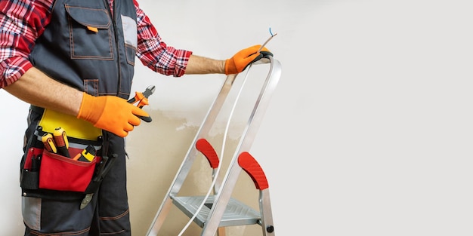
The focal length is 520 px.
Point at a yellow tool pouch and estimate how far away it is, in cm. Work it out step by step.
Pixel: (61, 163)
Edges: (41, 188), (85, 121)
Size in pixels = sqrt((85 - 41)^2 + (188 - 121)^2) = 80 px
Real size: about 24.0 cm
Depth = focal length * real size / size in pixels = 520 * 24.0 / 80 = 156.0 cm
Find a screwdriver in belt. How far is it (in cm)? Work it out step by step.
Pixel: (61, 142)
Edges: (57, 127), (66, 157)
Size in pixels = sqrt((66 - 57)^2 + (157 - 127)^2) = 31 px
Real size: about 9.0 cm
Depth = focal length * real size / size in pixels = 520 * 9.0 / 31 = 151.0 cm
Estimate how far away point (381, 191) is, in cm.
227.2
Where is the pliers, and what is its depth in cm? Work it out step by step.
Pixel: (143, 100)
Edges: (140, 118), (148, 86)
Size in pixels = sqrt((148 - 140)^2 + (118 - 86)^2) = 33 px
Real size: about 10.9 cm
Depth = focal length * real size / size in pixels = 520 * 10.9 / 33 = 171.8 cm
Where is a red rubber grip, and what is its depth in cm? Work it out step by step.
Pixel: (253, 170)
Edges: (241, 153), (266, 188)
Size in pixels = sqrt((266 - 241)^2 + (188 - 153)^2) = 43 px
Real size: about 13.8 cm
Depth = focal length * real size / size in pixels = 520 * 13.8 / 43 = 166.9 cm
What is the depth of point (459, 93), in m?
2.10
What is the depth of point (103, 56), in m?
1.59
